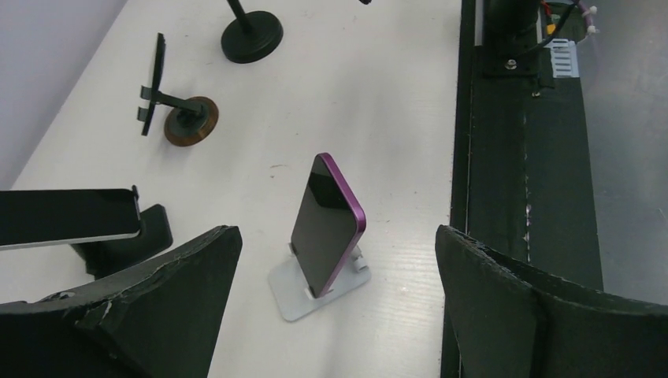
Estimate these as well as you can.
In terms of distance to the camera, between pixel (395, 148) and pixel (385, 321) the larger belongs to pixel (395, 148).
The distance between the camera and pixel (68, 130) comes out to 60.0cm.
Pixel (569, 21) appears at a camera distance of 44.8cm.
Pixel (54, 101) sits 65.7cm from the camera.
In this photo, of pixel (476, 49) and pixel (453, 281), the more distant one is pixel (476, 49).
The straight-line distance between pixel (68, 130) and pixel (395, 148) is 57.7cm.
The vector from pixel (385, 321) to pixel (569, 21) has a length of 45.3cm.
